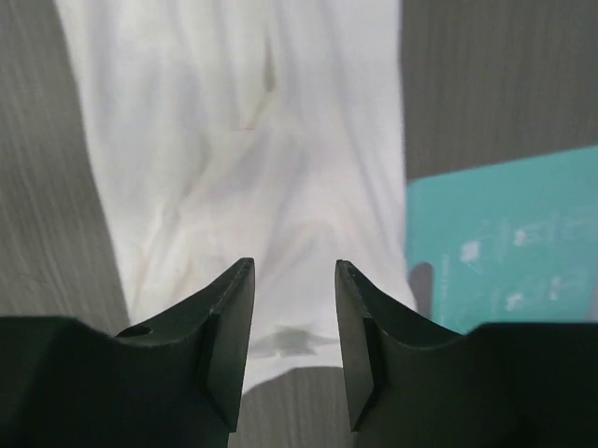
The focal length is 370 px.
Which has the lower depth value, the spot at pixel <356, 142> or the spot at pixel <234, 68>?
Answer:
spot at pixel <234, 68>
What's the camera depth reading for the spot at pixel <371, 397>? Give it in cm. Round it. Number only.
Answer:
7
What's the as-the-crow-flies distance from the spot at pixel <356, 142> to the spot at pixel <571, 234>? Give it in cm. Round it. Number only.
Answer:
31
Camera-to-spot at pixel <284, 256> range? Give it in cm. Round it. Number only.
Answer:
30
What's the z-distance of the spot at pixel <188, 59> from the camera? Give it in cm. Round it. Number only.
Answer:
23
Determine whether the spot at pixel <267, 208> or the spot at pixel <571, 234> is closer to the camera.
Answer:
spot at pixel <267, 208>
